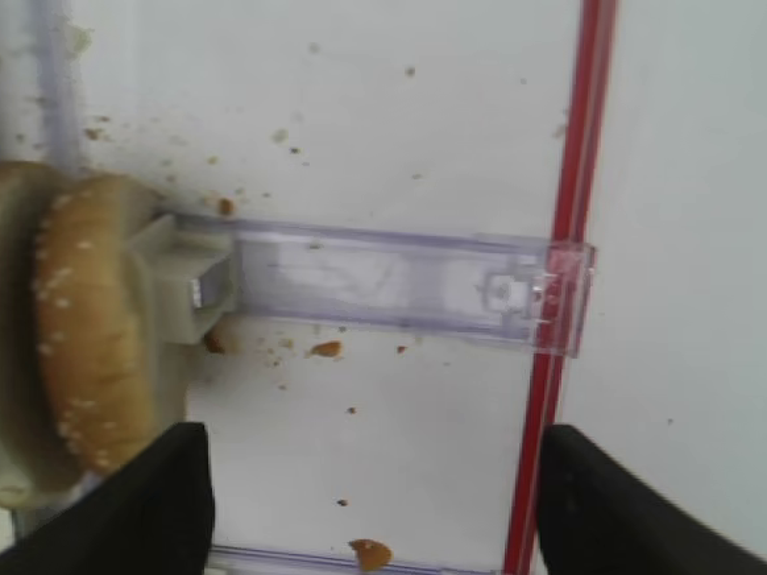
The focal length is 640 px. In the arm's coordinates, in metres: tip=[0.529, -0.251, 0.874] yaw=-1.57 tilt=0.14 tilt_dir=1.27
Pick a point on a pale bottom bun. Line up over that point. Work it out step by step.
Pale bottom bun: at (8, 451)
Where the gripper would land: (415, 292)
Offset right in the image ~ -0.087 m
Offset up in the image ~ -0.014 m
Image right, in the arm's axes = (cos(yaw), sin(yaw)) = (cos(-1.57), sin(-1.57)) = (0.001, -1.000)
Image up, in the arm's axes = (-sin(yaw), cos(yaw)) = (1.000, 0.001)
Move = offset right * image right + offset up * image up = -0.087 * (0.001, -1.000) + (-0.014) * (1.000, 0.001) = (-0.014, 0.087) m
Target = tip + move = (0.529, -0.251) + (-0.014, 0.087) = (0.515, -0.164) m
Distance to move = sqrt((-0.014)**2 + 0.087**2) = 0.088 m
Lined up already (within 0.02 m)? 0.088 >= 0.02, so no
